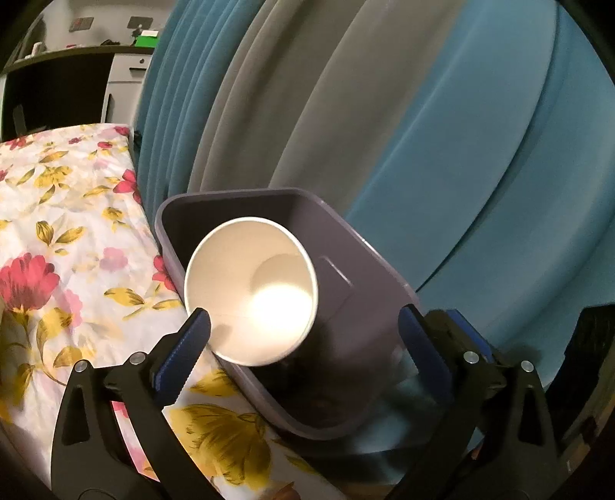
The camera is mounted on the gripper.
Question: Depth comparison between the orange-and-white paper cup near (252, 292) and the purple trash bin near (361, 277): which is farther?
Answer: The purple trash bin

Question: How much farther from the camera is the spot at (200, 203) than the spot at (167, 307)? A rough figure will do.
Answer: 5 centimetres

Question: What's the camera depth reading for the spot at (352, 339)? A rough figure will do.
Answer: 31 centimetres

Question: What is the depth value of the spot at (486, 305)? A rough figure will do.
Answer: 19 centimetres

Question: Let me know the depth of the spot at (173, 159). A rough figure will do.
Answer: 45 centimetres

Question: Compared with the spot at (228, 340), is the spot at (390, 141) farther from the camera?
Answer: Yes

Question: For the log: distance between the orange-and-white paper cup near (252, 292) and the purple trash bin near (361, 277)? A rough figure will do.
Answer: 20 centimetres

